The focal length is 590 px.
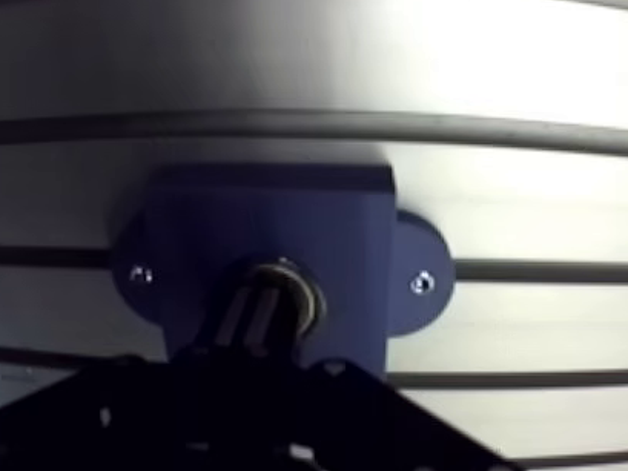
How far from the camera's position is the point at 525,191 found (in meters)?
0.186

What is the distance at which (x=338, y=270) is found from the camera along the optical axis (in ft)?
0.575

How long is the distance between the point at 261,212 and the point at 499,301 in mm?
94

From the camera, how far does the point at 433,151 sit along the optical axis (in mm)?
183

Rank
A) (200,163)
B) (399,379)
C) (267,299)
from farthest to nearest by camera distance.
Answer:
(399,379) → (200,163) → (267,299)

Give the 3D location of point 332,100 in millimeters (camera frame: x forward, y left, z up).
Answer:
(178, -5, 41)

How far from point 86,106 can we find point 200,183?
0.052 meters

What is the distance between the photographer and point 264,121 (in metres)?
0.188

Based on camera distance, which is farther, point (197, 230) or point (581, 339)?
point (581, 339)

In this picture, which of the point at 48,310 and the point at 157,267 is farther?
the point at 48,310

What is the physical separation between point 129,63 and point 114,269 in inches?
2.79

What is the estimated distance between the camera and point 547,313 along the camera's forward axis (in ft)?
0.675

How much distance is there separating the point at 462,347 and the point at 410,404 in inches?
4.15

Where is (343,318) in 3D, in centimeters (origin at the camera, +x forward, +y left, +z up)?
(18.2, -0.9, -2.6)

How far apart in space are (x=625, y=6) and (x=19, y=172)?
218mm

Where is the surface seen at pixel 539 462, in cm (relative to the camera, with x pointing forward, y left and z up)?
(24.4, -10.4, -10.6)

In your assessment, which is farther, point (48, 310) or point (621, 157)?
point (48, 310)

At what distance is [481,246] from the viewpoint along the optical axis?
195 mm

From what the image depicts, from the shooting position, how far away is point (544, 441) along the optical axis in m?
0.233

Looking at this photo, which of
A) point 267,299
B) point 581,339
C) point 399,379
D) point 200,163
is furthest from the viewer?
point 399,379

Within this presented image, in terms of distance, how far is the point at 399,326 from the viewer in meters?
0.197

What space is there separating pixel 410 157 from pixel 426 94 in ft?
0.070

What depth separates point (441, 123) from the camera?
0.606 ft
